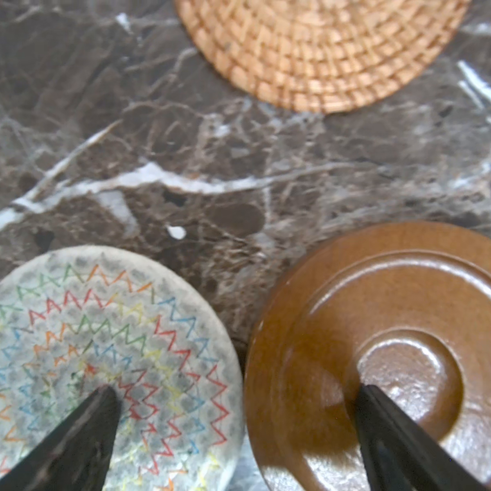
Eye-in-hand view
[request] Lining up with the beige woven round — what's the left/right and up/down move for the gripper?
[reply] 2.8 cm right and 10.0 cm up.
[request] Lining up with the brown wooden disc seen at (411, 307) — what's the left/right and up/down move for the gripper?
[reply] 5.7 cm right and 3.1 cm up.
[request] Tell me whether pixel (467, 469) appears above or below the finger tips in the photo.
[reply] Below.
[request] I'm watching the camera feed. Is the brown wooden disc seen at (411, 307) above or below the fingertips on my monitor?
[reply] Above.
